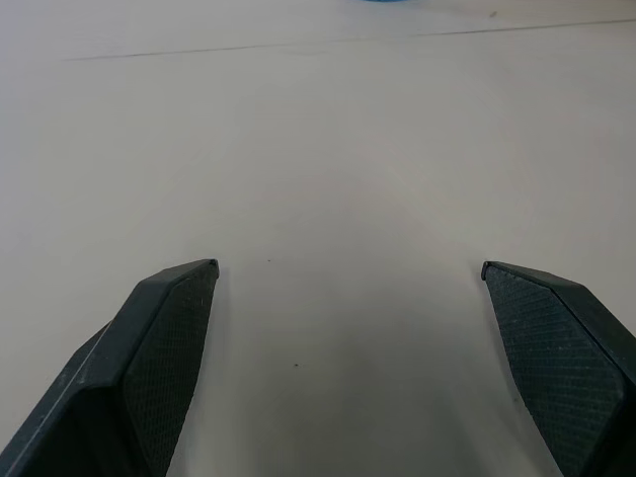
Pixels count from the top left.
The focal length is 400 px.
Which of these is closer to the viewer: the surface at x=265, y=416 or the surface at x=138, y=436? The surface at x=138, y=436
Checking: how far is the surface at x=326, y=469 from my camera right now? ~8.2 cm
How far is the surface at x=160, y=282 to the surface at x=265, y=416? ~3.8 cm
